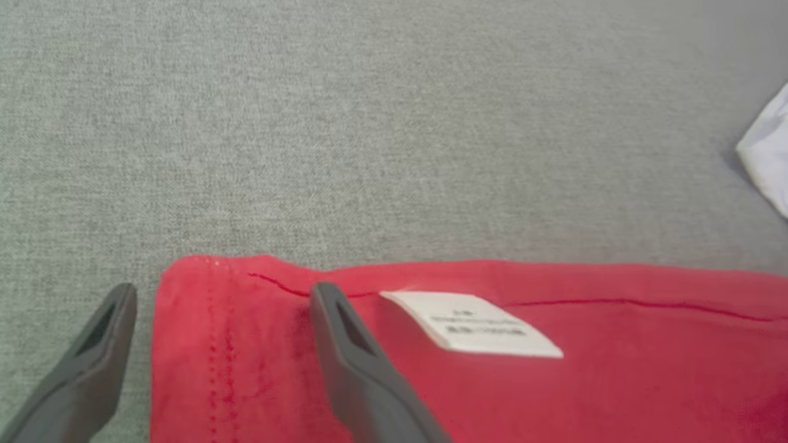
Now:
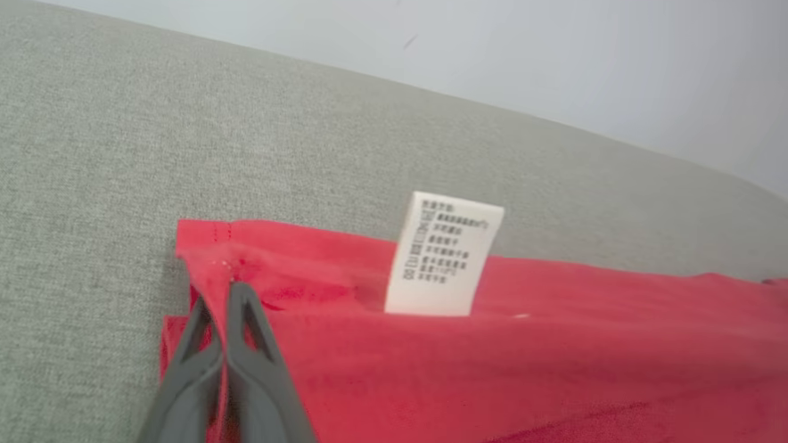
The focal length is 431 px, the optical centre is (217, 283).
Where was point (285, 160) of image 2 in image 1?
[308, 218]
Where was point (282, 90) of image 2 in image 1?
[282, 32]
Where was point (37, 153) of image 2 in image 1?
out of view
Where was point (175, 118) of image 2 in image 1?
[114, 162]
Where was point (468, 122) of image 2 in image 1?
[557, 29]
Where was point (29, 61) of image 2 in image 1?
out of view
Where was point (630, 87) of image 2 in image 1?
out of view
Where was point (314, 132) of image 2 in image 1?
[344, 128]
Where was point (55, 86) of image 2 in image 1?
out of view
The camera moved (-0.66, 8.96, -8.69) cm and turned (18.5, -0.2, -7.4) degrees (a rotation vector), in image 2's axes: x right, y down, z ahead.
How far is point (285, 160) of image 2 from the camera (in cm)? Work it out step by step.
Same point in image 1: (308, 218)
Lens distortion: small
Corrected for the turn = (308, 218) rotated by (-18.5, 0.2, 7.4) degrees = (309, 371)
Shift in y = 371 - 160 = 211 px
Pixels from centre = 371 - 283 = 88 px
Depth = (focal length * move down - pixels from centre * move ahead) / shift = (431 * 8.96 - 88 * (-8.69)) / 211 = (3861.76 - (-764.72)) / 211 = 4626.48 / 211 = 21.9 cm
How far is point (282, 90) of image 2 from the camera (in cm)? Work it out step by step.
Same point in image 1: (282, 32)
Lens distortion: small
Corrected for the turn = (282, 32) rotated by (-18.5, 0.2, 7.4) degrees = (296, 202)
Shift in y = 202 - 90 = 112 px
Pixels from centre = 202 - 283 = -81 px
Depth = (focal length * move down - pixels from centre * move ahead) / shift = (431 * 8.96 - (-81) * (-8.69)) / 112 = (3861.76 - 703.89) / 112 = 3157.87 / 112 = 28.2 cm
